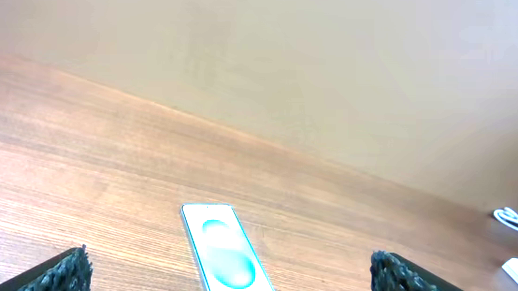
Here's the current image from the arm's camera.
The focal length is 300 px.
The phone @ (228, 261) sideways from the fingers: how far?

Left: 0.8 centimeters.

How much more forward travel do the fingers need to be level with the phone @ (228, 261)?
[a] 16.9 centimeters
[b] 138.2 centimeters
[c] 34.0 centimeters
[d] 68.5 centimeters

[a] 16.9 centimeters

